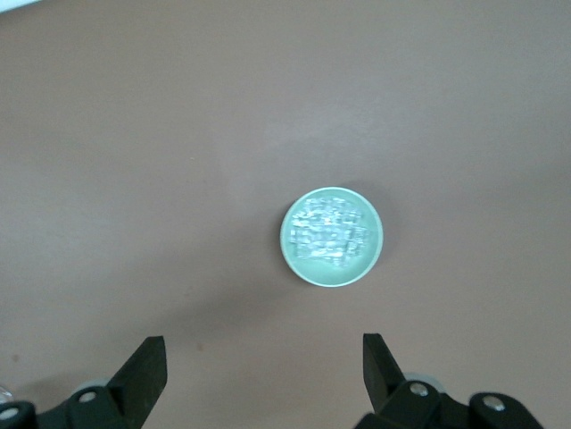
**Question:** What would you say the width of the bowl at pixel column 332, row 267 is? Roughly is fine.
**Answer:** around 14 centimeters

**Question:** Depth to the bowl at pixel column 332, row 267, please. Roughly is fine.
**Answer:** around 49 centimeters

